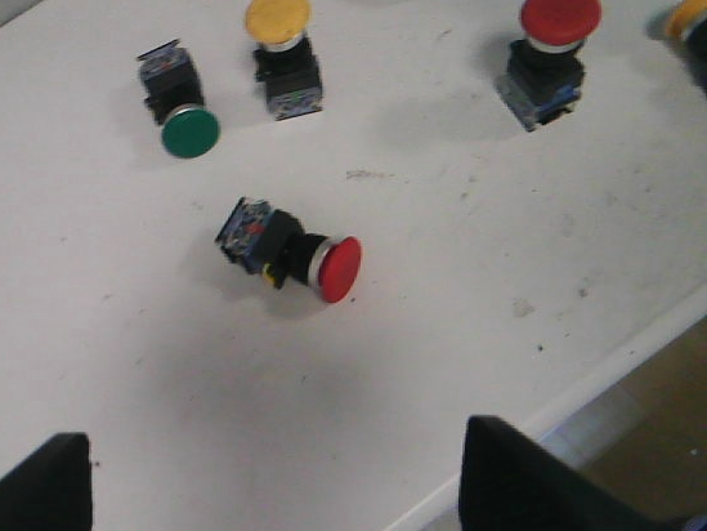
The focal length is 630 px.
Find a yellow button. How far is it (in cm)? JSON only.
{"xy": [278, 10], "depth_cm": 37.5}
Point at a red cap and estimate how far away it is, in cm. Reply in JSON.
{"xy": [559, 17], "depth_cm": 33.0}
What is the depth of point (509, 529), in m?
0.091
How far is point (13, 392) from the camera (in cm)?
37.6
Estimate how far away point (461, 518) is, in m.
0.107
